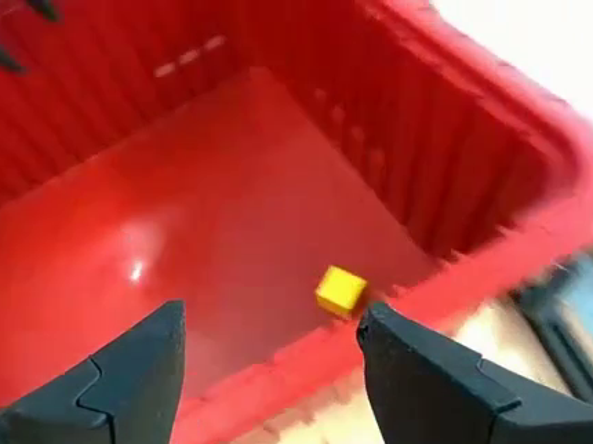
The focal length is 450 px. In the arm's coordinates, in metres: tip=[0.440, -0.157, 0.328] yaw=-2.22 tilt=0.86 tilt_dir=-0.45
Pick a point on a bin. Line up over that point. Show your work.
Bin: at (236, 144)
Spot straight below the gripper: (335, 435)
Error right in the image ≈ -0.073 m
Error up in the image ≈ 0.278 m
Image right, in the arm's axes = (cos(yaw), sin(yaw)) = (cos(-2.22), sin(-2.22)) = (-0.605, -0.797)
Image up, in the arm's axes = (-sin(yaw), cos(yaw)) = (0.797, -0.605)
Move = error right × image right + error up × image up = -0.073 × (-0.605, -0.797) + 0.278 × (0.797, -0.605) = (0.266, -0.110) m
Goal = tip + move = (0.440, -0.157) + (0.266, -0.110) = (0.706, -0.267) m
Length of the move = √(0.266² + (-0.110)²) = 0.288 m
Already lined up (within 0.02 m)? 0.288 ≥ 0.02, so no
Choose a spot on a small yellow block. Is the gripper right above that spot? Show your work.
Small yellow block: at (341, 288)
Spot straight below the gripper: (335, 435)
Error right in the image ≈ 0.017 m
Error up in the image ≈ 0.100 m
Image right, in the arm's axes = (cos(yaw), sin(yaw)) = (cos(-2.22), sin(-2.22)) = (-0.605, -0.797)
Image up, in the arm's axes = (-sin(yaw), cos(yaw)) = (0.797, -0.605)
Move = error right × image right + error up × image up = 0.017 × (-0.605, -0.797) + 0.100 × (0.797, -0.605) = (0.069, -0.074) m
Goal = tip + move = (0.440, -0.157) + (0.069, -0.074) = (0.509, -0.231) m
Length of the move = √(0.069² + (-0.074)²) = 0.101 m
Lined up (within 0.02 m)? 0.101 ≥ 0.02, so no
